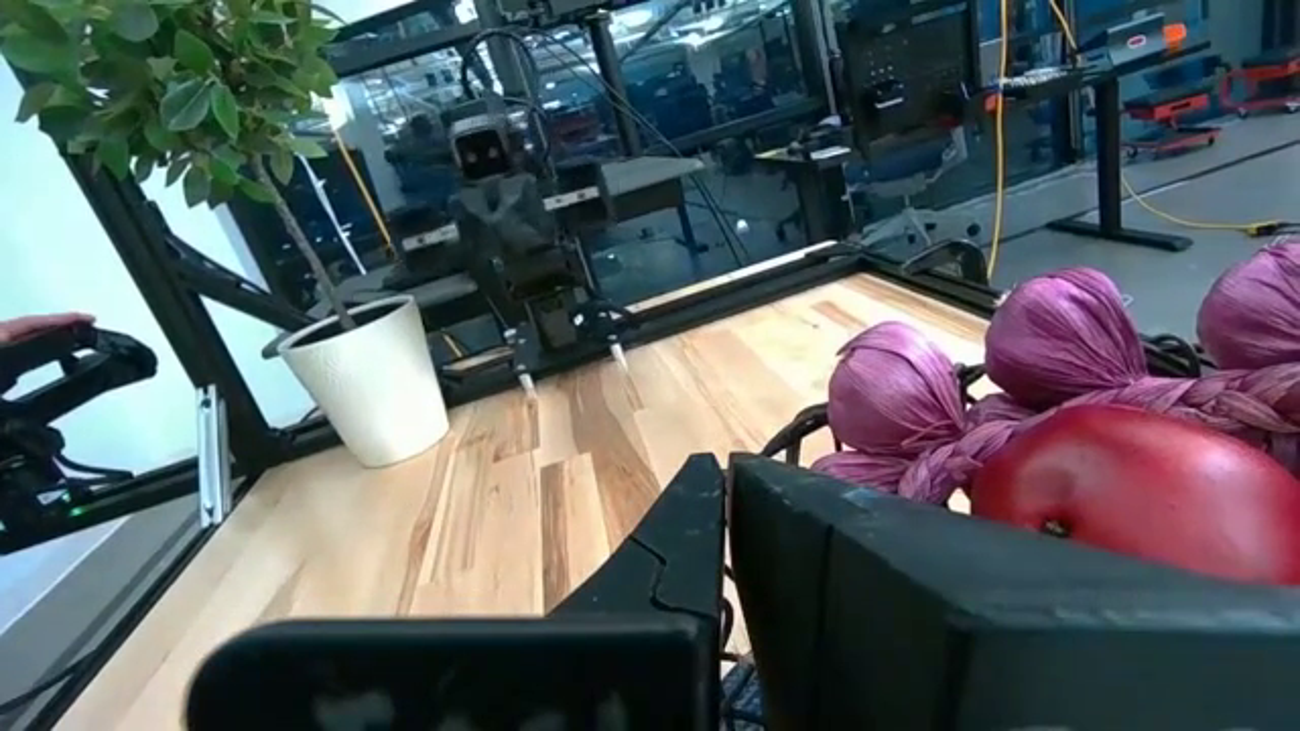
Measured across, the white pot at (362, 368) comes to 4 inches.
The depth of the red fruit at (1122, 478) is 6 inches.
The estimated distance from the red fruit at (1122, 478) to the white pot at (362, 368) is 23 inches.
